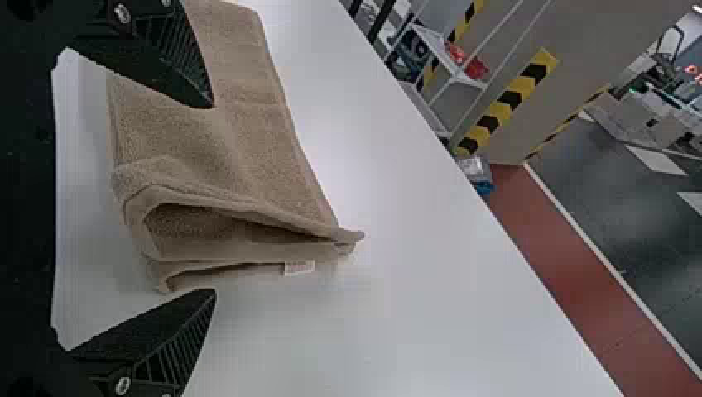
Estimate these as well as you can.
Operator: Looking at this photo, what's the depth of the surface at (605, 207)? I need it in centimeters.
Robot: 321.2
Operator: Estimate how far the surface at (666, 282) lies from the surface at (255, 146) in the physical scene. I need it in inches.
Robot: 138.2
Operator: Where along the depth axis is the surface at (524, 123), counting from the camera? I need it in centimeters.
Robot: 233.4
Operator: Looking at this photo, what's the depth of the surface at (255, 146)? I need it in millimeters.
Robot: 340
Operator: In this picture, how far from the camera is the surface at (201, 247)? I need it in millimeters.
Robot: 238
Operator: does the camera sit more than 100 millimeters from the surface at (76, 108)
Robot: Yes
